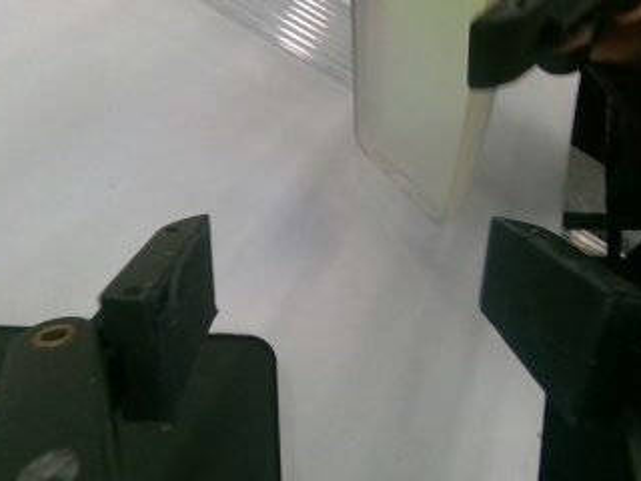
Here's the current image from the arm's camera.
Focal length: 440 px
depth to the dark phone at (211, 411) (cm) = 16.4
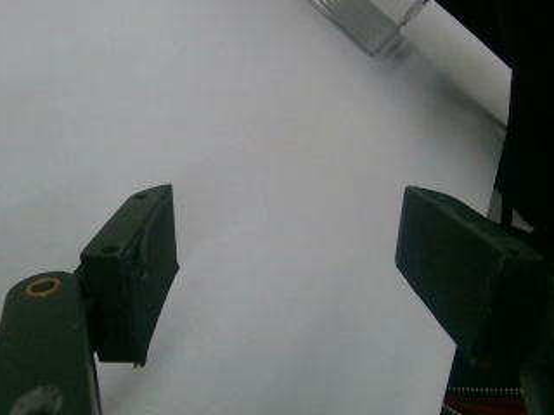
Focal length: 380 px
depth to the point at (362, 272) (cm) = 21.4
